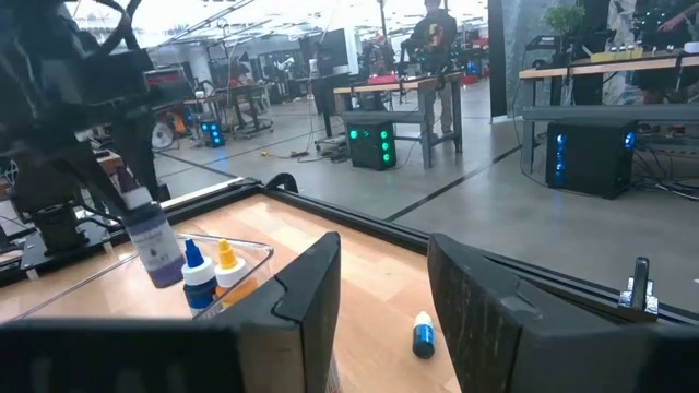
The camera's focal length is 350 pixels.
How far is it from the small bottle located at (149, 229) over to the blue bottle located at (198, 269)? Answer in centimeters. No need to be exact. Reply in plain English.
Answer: The distance of the small bottle located at (149, 229) from the blue bottle located at (198, 269) is about 6 centimeters.
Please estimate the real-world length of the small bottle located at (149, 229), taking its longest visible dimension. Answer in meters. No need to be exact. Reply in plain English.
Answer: At full length, the small bottle located at (149, 229) measures close to 0.12 meters.
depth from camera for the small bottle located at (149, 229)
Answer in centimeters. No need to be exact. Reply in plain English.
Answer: The small bottle located at (149, 229) lies at roughly 32 centimeters from the camera.
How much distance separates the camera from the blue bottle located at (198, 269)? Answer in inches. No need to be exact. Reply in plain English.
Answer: The camera sees the blue bottle located at (198, 269) at a depth of 12 inches.
